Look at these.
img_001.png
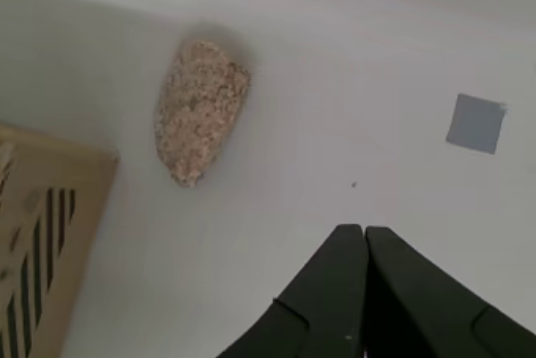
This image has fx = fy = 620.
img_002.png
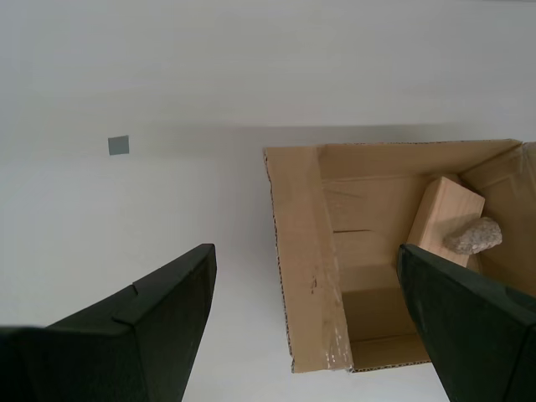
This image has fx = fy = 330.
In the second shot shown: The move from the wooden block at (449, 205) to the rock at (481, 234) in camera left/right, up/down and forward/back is 14 mm right, 30 mm down and 39 mm back.
